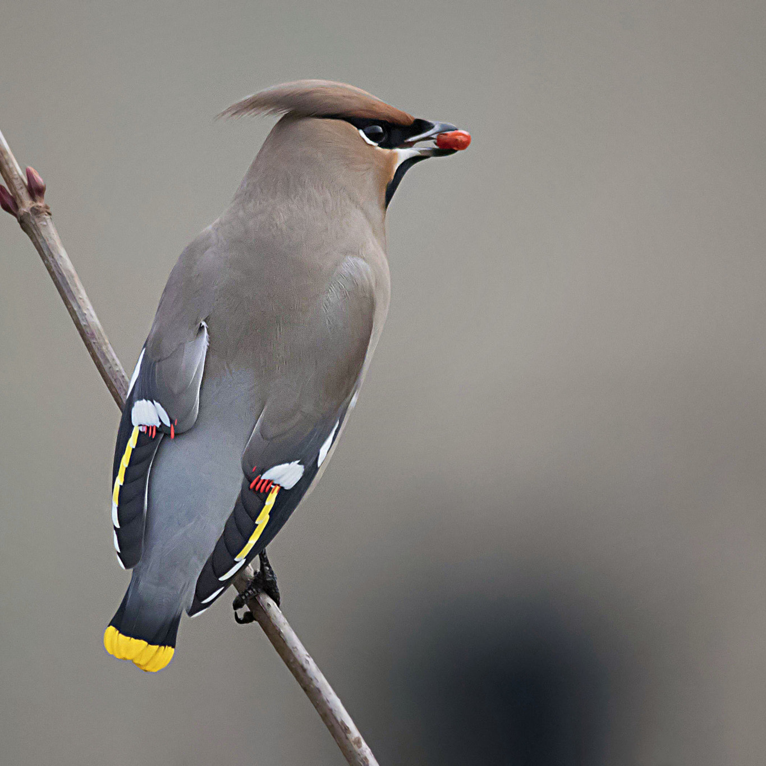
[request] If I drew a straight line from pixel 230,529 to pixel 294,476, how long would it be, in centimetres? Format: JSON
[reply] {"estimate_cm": 2.8}
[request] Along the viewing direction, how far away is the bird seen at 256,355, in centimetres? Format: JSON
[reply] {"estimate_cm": 42.2}
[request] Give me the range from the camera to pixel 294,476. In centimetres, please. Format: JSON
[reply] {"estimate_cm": 41.6}
